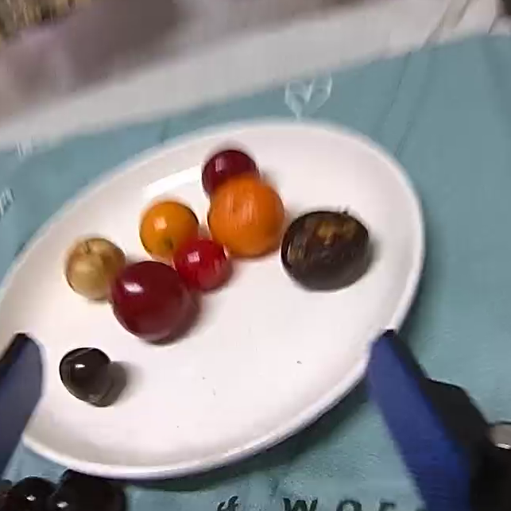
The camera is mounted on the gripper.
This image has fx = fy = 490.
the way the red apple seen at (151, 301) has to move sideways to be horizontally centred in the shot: right.
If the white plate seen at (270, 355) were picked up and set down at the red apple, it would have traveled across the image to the left.
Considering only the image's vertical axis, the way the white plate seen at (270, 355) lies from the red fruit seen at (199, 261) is down.
